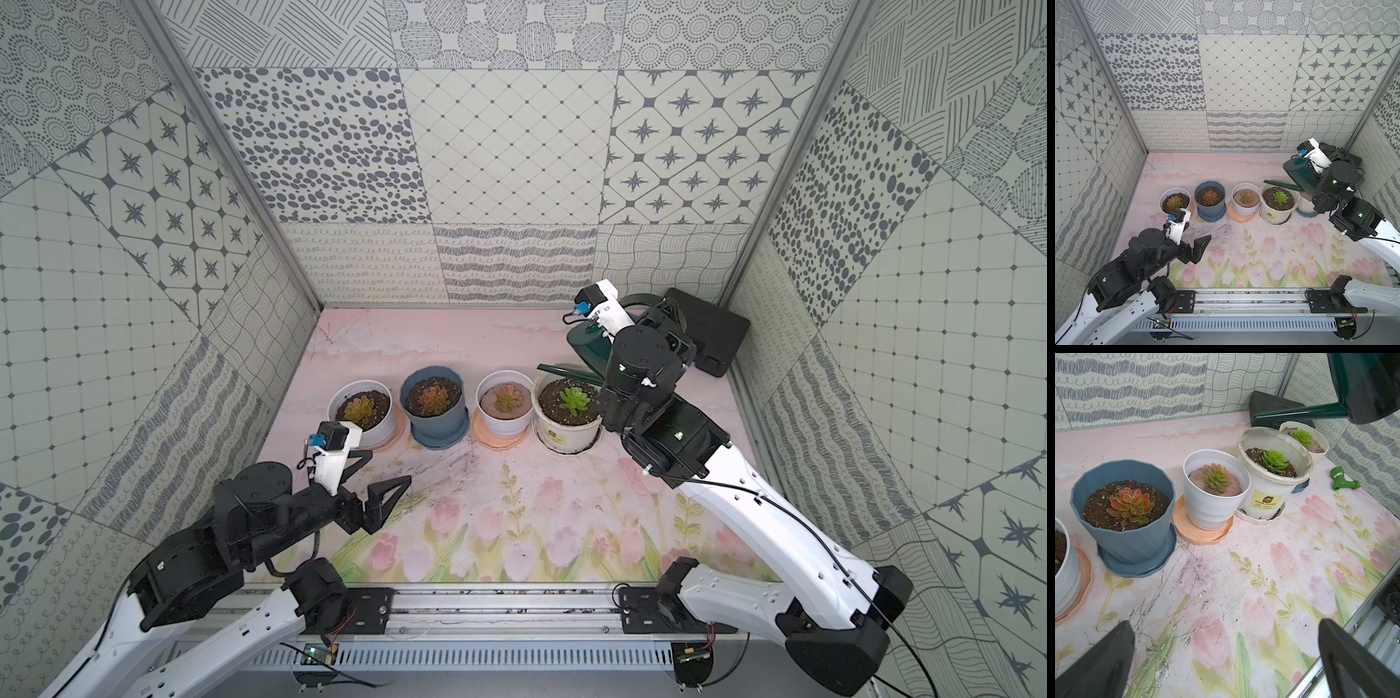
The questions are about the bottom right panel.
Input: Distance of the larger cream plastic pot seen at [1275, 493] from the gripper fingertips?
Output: approximately 0.336 m
